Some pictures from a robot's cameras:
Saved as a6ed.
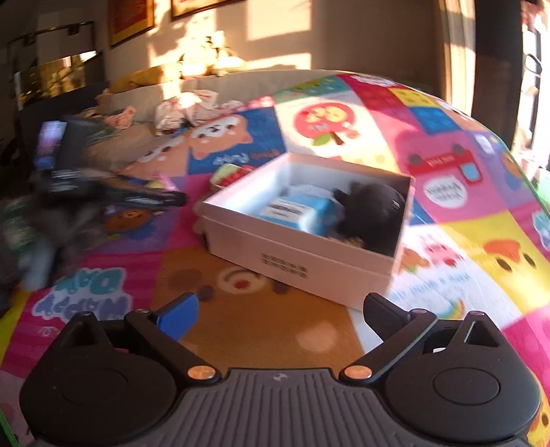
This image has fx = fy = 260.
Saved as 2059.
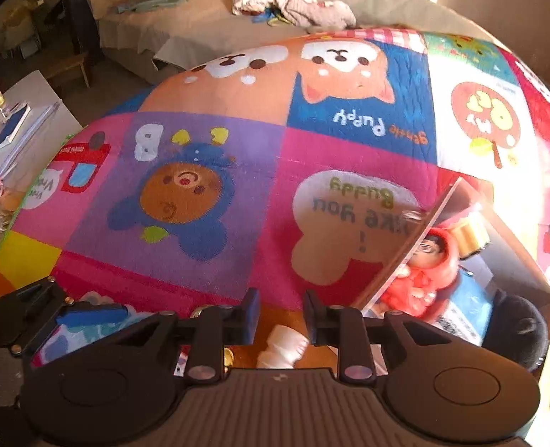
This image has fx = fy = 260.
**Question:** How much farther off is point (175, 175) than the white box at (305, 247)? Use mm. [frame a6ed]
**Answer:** My estimate is 241 millimetres.

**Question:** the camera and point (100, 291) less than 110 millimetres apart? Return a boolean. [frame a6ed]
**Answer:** false

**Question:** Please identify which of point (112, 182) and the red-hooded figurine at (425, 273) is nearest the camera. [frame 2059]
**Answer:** It's the red-hooded figurine at (425, 273).

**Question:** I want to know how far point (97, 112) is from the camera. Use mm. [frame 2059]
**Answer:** 1107 millimetres, roughly.

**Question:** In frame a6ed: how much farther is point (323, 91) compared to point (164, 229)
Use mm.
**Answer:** Estimated 228 millimetres.

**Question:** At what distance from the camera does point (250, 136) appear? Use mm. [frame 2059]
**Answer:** It's roughly 282 millimetres from the lens.

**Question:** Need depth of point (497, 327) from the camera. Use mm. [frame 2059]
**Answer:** 162 millimetres from the camera.

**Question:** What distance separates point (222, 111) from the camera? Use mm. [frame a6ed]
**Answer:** About 1110 millimetres from the camera.

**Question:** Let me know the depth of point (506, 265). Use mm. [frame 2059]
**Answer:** Close to 202 millimetres.

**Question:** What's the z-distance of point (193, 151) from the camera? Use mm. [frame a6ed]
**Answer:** About 504 millimetres from the camera.

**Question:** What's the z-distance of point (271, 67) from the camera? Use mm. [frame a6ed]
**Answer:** 1370 millimetres.

